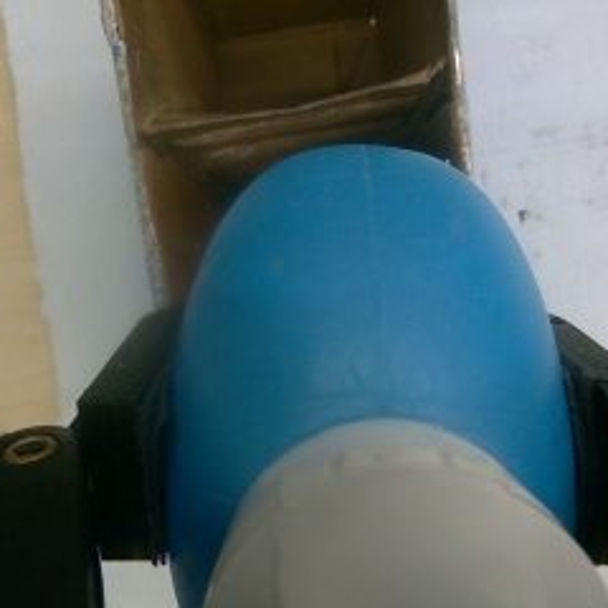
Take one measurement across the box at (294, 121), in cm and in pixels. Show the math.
Actual size: about 10.4 cm
Endpoints: (132, 152), (460, 91)
Apparent size = sqrt((460 - 132)^2 + (152 - 91)^2) = 334 px
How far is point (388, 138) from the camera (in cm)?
22.9
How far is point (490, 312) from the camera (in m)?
0.078
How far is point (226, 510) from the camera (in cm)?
7.1
